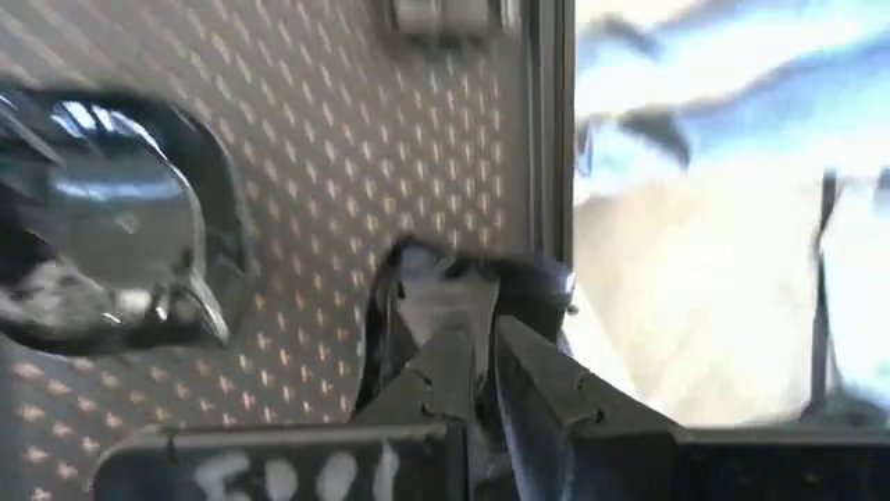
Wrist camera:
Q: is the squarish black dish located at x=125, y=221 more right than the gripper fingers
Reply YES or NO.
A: NO.
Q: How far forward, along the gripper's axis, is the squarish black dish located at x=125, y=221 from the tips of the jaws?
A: Roughly 0.052 meters ahead of the tips.
